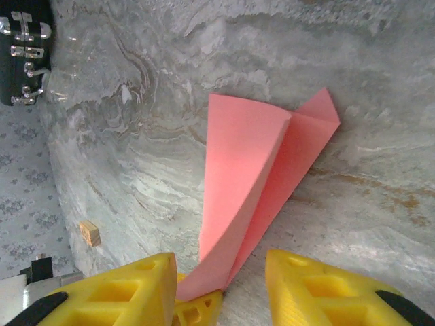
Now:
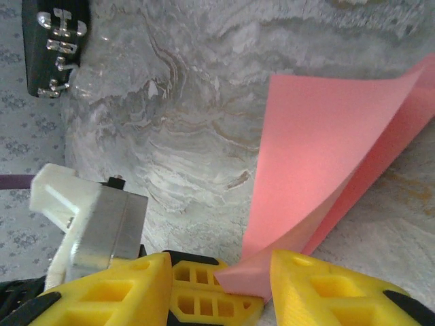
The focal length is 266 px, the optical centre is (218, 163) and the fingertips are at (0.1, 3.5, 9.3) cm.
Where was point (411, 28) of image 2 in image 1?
[385, 24]
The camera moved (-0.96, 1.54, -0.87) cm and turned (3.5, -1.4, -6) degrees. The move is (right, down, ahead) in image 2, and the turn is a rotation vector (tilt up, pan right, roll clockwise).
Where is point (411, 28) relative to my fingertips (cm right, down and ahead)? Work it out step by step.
In image 1: (385, 24)
Lens distortion: small
With the camera's turn undone = (385, 24) rotated by (-3.5, 1.4, 6) degrees = (402, 60)
Parallax in y = 60 − 28 = 32 px
Pixels from centre = 60 − 163 = -103 px
Depth = (focal length × move down − pixels from centre × move ahead) / parallax = (266 × 1.54 − (-103) × (-0.87)) / 32 = (409.64 − 89.61) / 32 = 320.03 / 32 = 10.0 cm
Right of the camera = (x − centre x) × depth / focal length = (411 − 218) × 10.0 / 266 = 7.3 cm
Down from the camera = (y − centre y) × depth / focal length = (28 − 163) × 10.0 / 266 = -5.1 cm
Offset = (right, down, depth) − fingertips = (7.3, -5.1, 10.0) − (0.1, 3.5, 9.3) = (7.2, -8.6, 0.7) cm
Between the fingers? no
